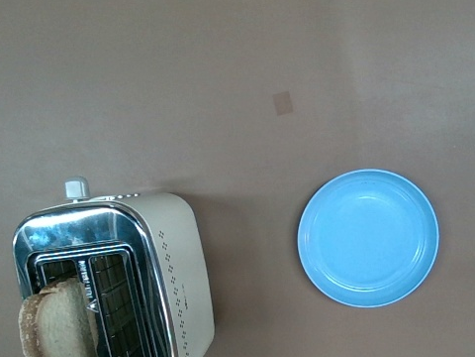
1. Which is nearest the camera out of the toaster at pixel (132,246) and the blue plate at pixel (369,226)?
toaster
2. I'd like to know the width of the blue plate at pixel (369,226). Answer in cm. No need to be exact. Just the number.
20
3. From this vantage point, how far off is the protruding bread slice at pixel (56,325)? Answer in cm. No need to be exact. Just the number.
38
